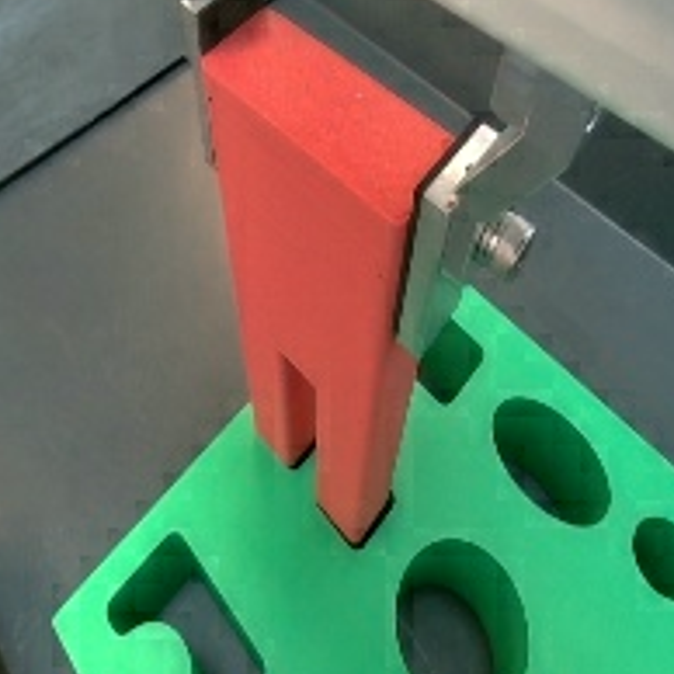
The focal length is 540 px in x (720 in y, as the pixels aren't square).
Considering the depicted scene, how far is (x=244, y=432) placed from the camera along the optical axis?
251 mm

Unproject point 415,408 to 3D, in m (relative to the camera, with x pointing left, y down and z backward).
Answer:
(-0.036, 0.025, -0.260)

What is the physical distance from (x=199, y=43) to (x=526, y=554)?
7.67 inches

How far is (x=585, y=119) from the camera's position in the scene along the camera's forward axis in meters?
0.087

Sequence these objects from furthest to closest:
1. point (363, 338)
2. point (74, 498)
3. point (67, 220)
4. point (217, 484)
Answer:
point (67, 220) > point (74, 498) > point (217, 484) > point (363, 338)

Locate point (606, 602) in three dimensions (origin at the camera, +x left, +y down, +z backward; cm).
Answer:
(-10.7, 8.0, -22.5)

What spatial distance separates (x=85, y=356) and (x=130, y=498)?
8.0 cm

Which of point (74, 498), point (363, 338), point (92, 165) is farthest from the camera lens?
point (92, 165)

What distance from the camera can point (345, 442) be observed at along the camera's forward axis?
0.179 metres

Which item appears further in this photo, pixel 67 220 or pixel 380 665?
pixel 67 220

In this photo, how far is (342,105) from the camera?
4.76 inches

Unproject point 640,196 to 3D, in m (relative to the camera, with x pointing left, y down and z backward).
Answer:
(-0.195, -0.068, -0.364)

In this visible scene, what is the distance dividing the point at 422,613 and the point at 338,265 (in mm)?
182

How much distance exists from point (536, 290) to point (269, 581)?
22.8cm

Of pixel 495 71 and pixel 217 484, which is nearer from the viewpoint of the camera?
pixel 217 484

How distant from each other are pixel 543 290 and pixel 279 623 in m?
0.236

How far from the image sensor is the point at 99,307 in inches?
13.19

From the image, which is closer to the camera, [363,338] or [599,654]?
[363,338]

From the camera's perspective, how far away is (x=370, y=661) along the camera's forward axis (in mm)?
211

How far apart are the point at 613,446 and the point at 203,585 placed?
0.650 feet

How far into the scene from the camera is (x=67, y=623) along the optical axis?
210 mm

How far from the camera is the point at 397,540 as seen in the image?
0.761 ft

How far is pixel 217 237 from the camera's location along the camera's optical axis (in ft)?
1.193
